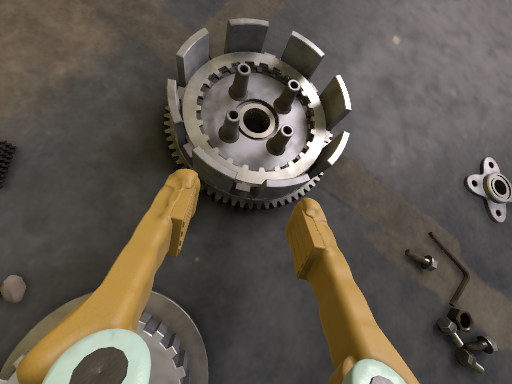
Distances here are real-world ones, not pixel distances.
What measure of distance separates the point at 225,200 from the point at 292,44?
5.06 inches

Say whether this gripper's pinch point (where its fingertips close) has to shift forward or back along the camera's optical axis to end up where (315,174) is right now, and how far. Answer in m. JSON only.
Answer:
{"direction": "forward", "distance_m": 0.036}

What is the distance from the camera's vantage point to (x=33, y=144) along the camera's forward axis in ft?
0.514

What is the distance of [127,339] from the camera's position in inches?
2.00

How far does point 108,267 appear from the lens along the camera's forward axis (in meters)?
0.150

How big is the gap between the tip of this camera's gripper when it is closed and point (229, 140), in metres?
0.059

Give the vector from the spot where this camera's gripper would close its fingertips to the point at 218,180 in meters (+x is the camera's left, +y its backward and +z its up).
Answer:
(0.018, -0.013, 0.016)

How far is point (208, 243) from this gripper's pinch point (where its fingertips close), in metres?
0.050

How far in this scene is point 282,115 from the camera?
0.613ft

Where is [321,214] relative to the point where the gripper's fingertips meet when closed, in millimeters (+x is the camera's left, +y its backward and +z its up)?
(-42, 8, -3)

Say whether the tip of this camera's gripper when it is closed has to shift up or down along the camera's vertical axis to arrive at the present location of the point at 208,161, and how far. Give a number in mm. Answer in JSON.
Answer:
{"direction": "up", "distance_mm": 26}

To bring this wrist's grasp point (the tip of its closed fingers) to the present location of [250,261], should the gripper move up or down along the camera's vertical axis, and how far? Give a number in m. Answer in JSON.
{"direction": "down", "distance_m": 0.042}

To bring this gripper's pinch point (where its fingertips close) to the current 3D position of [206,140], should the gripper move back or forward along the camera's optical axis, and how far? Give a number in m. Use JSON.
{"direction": "forward", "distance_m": 0.025}

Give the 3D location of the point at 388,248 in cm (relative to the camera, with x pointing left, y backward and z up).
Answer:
(-11.3, -19.9, -4.8)

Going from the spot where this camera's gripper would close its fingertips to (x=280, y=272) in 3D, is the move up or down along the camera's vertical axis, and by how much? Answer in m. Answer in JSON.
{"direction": "down", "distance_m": 0.051}

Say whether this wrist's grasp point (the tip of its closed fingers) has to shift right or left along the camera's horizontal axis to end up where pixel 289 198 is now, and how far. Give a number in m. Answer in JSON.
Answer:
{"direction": "right", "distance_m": 0.032}

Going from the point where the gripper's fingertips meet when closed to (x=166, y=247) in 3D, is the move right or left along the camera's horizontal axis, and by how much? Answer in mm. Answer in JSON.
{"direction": "left", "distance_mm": 30}

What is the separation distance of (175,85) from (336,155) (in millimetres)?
110

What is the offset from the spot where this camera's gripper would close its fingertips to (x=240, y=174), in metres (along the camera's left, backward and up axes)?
(0.004, -0.024, 0.021)
